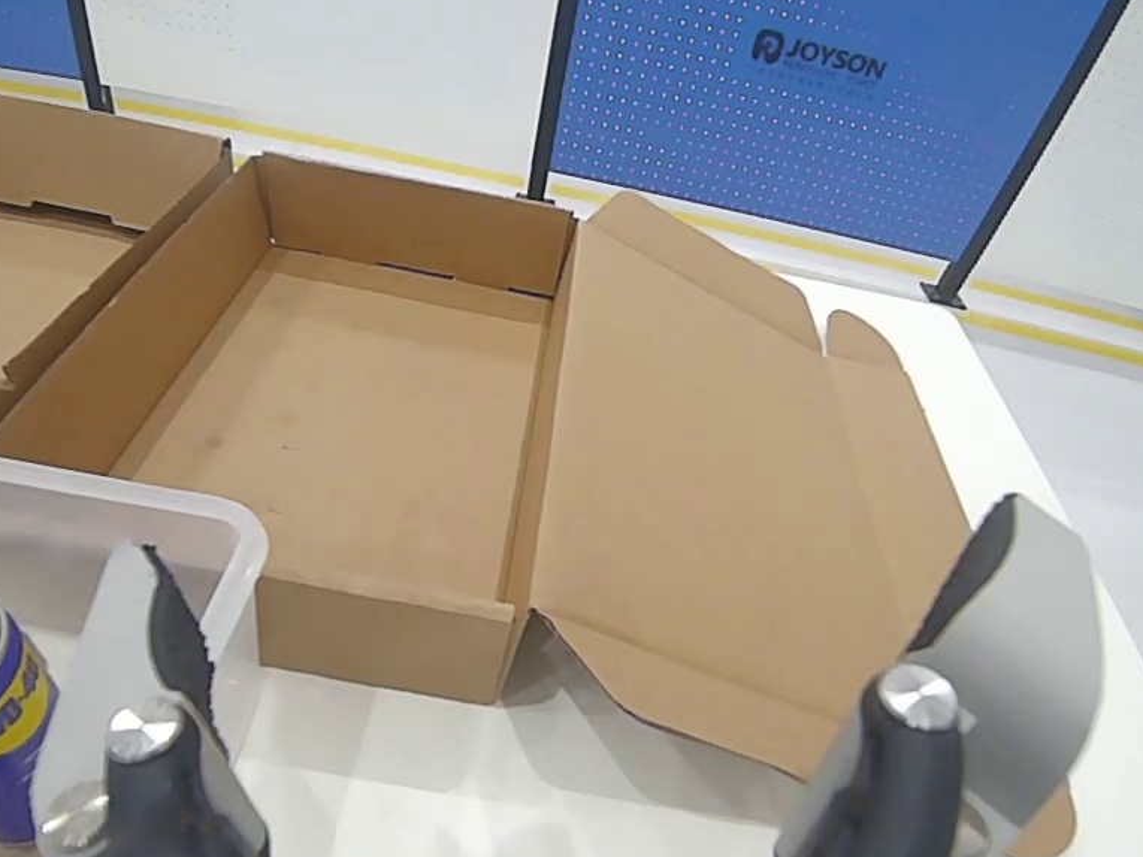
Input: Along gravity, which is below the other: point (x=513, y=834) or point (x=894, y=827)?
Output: point (x=513, y=834)
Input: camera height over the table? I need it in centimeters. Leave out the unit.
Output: 27.8
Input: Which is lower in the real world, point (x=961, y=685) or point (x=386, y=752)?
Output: point (x=386, y=752)
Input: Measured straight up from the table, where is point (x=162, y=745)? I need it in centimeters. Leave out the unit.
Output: 19.7
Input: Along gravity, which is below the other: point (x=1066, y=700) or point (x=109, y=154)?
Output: point (x=109, y=154)
